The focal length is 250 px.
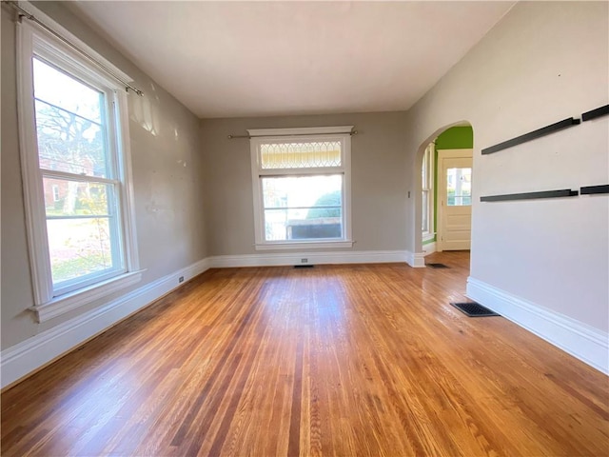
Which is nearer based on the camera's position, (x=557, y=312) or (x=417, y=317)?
(x=557, y=312)

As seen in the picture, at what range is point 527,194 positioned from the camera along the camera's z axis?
6.47 ft

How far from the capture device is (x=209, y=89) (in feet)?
11.0

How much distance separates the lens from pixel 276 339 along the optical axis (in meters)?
2.00

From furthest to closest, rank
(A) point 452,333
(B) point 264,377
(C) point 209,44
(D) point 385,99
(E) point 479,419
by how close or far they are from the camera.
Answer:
1. (D) point 385,99
2. (C) point 209,44
3. (A) point 452,333
4. (B) point 264,377
5. (E) point 479,419

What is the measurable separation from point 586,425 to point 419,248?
3247 millimetres

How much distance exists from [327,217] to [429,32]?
9.64ft

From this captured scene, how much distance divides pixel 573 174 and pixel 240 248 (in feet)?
14.2

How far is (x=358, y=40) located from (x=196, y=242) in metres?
3.60

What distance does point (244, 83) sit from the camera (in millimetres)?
3166

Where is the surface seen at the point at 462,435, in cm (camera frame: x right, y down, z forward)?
(71, 93, 110)

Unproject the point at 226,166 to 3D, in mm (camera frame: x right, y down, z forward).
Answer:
(-1425, -1145, 4527)

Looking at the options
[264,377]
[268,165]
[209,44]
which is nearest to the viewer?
[264,377]

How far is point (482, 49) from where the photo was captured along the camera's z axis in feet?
7.84

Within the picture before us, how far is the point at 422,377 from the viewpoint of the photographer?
4.90 ft

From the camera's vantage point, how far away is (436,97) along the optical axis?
331cm

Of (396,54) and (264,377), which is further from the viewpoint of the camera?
(396,54)

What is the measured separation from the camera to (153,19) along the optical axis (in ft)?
6.80

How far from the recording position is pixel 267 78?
3.06 m

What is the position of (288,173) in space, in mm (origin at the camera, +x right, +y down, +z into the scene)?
(-287, -1000, 4504)

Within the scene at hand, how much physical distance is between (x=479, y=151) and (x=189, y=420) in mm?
3217

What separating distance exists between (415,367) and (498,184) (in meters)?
1.85
